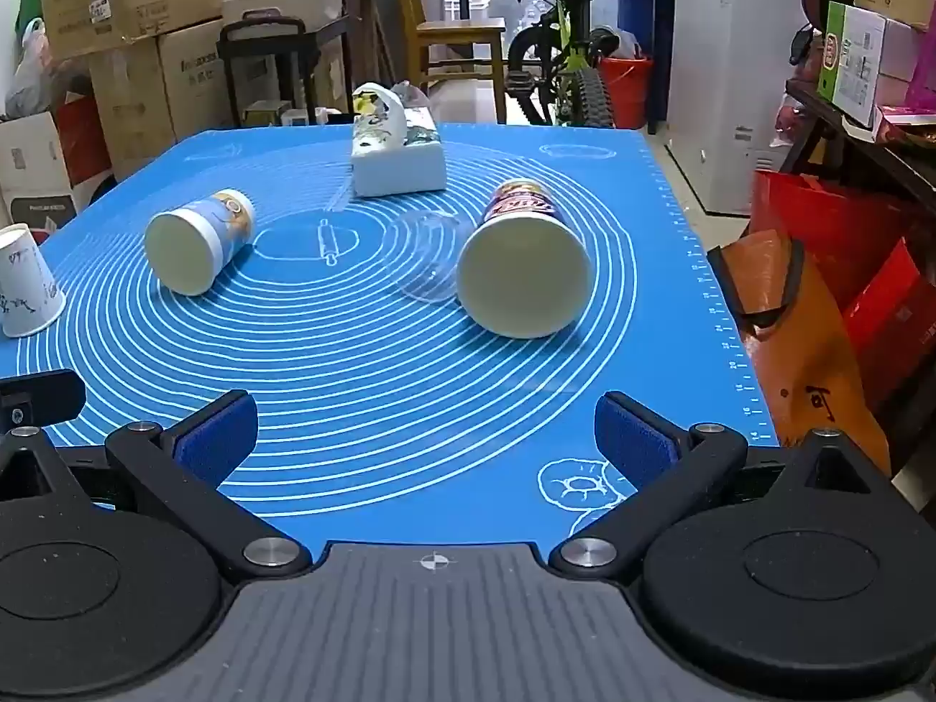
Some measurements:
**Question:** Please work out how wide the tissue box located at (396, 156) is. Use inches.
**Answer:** Around 3.4 inches, I'd say.

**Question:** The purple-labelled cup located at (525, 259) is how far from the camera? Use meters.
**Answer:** I'd estimate 0.307 meters.

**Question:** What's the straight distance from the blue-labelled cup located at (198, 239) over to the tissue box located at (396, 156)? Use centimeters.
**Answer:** 21.0 centimeters or so.

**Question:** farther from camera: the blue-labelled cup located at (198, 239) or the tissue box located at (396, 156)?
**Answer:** The tissue box sits farther back.

